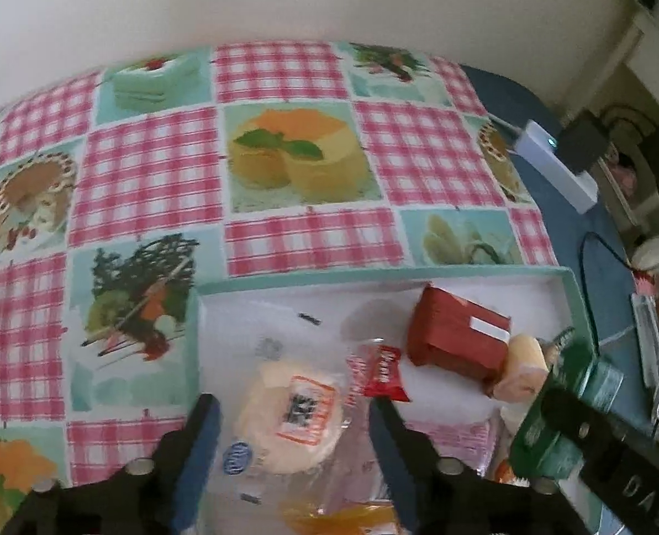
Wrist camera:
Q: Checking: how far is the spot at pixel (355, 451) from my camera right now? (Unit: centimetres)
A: 14.8 centimeters
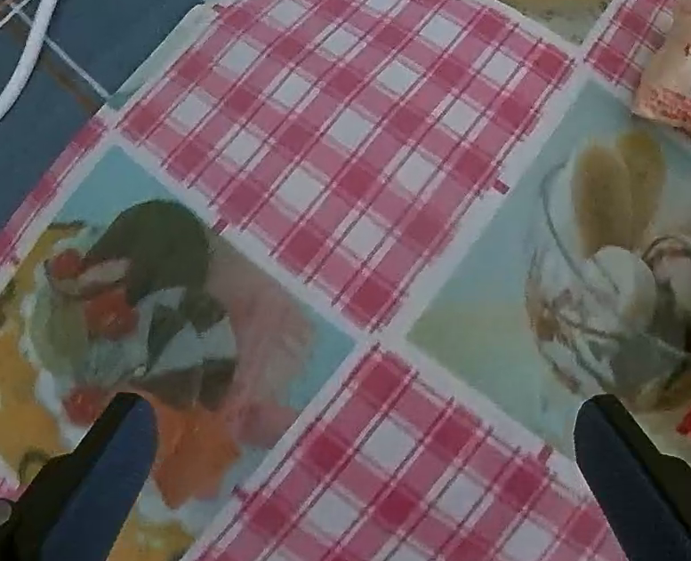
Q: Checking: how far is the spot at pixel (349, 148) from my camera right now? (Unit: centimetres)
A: 17.4 centimeters
